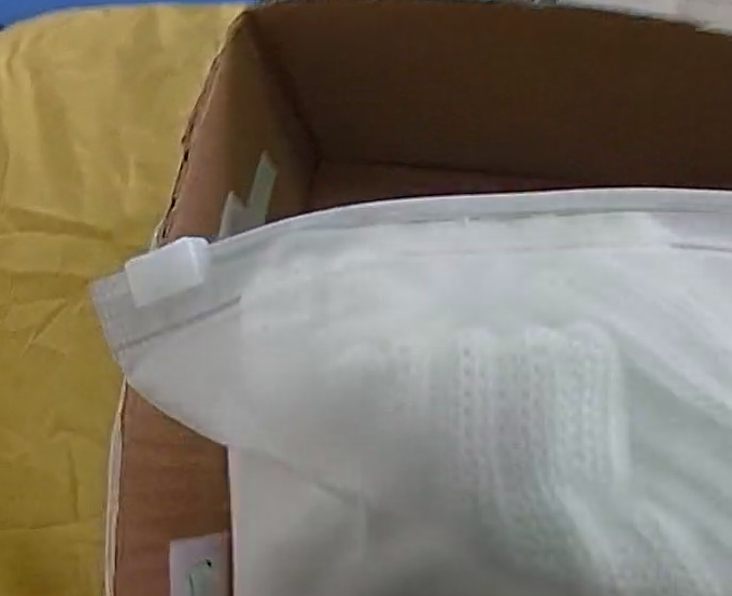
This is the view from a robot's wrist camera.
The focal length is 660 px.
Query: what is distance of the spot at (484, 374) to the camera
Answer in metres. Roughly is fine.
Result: 0.07
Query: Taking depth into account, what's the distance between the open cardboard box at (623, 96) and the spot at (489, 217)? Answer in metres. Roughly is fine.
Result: 0.16
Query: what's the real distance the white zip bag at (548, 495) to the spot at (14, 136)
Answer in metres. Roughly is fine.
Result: 0.37
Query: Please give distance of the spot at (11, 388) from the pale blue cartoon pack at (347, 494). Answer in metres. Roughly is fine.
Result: not in this picture
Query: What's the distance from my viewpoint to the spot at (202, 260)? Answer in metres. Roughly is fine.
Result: 0.08
